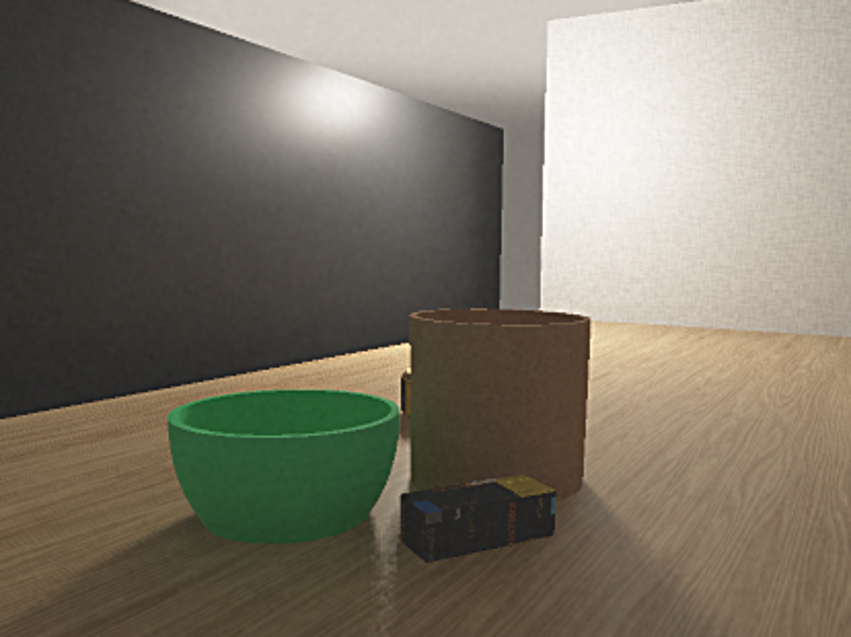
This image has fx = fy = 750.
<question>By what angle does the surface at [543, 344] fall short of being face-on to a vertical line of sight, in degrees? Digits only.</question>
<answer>89</answer>
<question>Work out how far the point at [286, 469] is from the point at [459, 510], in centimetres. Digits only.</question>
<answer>7</answer>
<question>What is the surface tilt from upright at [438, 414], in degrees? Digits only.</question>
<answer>1</answer>
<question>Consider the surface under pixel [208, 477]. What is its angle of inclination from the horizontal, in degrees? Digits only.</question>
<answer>79</answer>
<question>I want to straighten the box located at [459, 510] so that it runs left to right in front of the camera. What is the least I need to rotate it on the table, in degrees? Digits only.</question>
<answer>26</answer>
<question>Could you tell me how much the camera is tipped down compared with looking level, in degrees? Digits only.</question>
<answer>5</answer>
